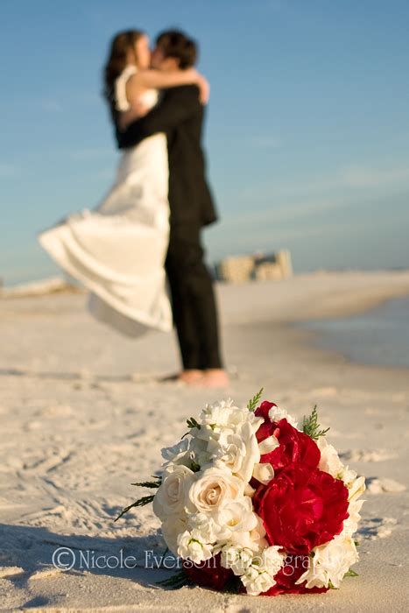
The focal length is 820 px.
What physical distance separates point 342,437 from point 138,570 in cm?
206

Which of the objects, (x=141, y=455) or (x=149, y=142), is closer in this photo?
(x=141, y=455)

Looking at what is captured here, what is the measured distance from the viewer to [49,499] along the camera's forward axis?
2762 mm

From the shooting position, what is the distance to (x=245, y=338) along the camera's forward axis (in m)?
11.2

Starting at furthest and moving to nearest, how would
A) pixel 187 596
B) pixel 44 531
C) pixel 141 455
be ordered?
pixel 141 455
pixel 44 531
pixel 187 596

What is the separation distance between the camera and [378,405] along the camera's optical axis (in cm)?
534

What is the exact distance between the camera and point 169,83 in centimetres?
600

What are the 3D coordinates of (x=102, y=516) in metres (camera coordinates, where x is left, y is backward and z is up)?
(0.32, -2.58, -0.66)

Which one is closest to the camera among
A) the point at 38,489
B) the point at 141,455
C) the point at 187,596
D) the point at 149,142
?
the point at 187,596

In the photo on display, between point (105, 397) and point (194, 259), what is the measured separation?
1284 mm

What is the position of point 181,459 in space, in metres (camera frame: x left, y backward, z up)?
(0.05, -1.88, -0.35)

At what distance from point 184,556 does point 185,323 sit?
14.3 ft

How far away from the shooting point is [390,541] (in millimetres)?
2262

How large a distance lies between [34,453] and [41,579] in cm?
161

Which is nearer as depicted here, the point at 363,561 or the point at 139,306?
the point at 363,561

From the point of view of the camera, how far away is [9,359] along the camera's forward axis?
8.49 meters

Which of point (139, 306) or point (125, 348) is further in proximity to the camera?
point (125, 348)

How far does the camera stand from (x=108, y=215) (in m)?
6.10

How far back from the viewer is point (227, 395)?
5.43m

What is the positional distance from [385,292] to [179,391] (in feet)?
53.5

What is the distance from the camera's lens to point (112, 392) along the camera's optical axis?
5.62 metres

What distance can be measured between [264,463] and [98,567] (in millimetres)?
535

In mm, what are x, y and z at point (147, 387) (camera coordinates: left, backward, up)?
(410, -5883, -584)
